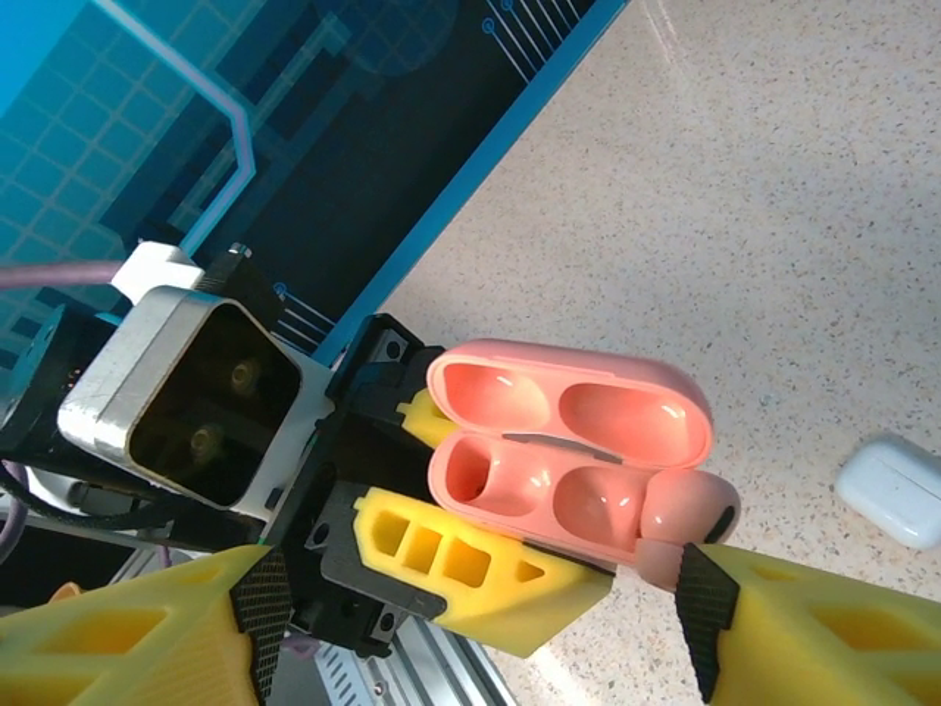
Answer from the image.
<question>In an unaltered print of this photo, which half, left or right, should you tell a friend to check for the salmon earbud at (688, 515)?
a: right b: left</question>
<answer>a</answer>
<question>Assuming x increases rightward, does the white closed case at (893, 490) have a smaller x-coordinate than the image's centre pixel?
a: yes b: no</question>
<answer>b</answer>
